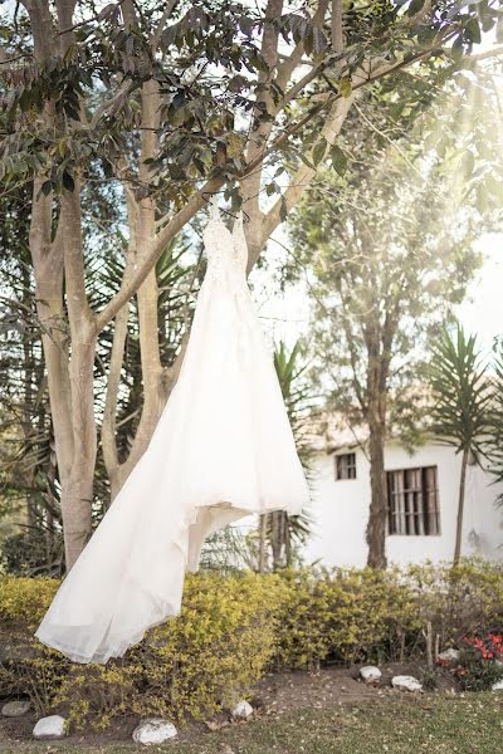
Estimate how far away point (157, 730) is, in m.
4.680
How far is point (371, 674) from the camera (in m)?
6.141
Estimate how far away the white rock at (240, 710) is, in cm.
516.8
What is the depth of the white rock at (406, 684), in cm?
596.1
